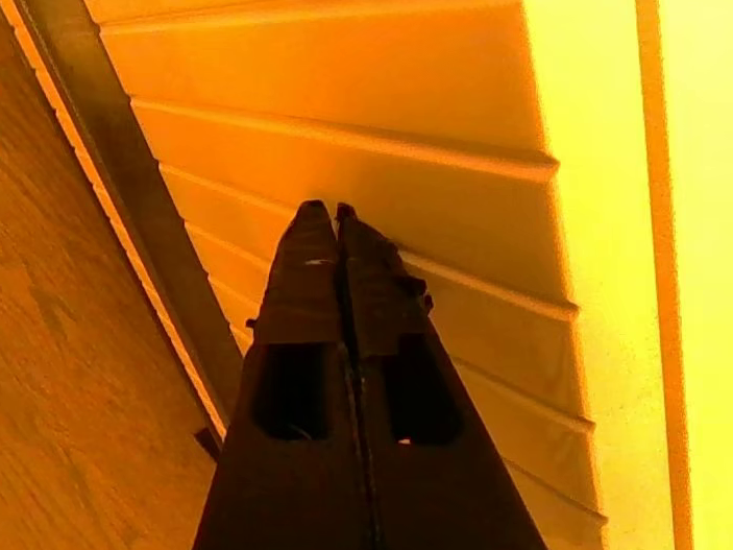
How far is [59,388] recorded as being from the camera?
49.2 cm

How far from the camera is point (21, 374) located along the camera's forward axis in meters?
0.471

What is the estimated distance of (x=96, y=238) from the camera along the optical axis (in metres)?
0.484

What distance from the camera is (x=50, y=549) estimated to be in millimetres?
518

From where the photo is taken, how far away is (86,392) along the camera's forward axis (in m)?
0.507

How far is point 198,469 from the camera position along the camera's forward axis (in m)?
0.591

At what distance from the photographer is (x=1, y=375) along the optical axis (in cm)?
46.2

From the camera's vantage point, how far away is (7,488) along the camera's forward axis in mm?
484

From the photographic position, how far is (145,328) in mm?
525
